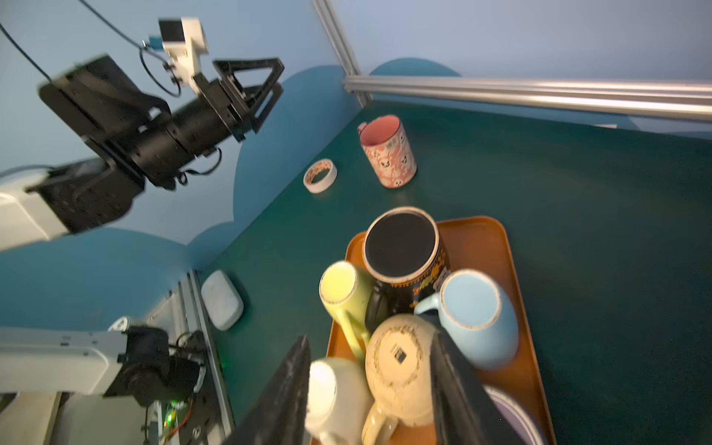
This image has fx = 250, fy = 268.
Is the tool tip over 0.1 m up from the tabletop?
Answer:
Yes
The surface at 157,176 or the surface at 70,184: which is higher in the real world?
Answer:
The surface at 70,184
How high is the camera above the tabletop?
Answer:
0.373 m
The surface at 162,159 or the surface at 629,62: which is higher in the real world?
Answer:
The surface at 162,159
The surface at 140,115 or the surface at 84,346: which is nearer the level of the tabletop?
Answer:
The surface at 84,346
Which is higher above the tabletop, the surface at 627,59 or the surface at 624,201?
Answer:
The surface at 627,59
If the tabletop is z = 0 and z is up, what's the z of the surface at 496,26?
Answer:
0.153 m
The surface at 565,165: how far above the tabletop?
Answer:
0.000 m
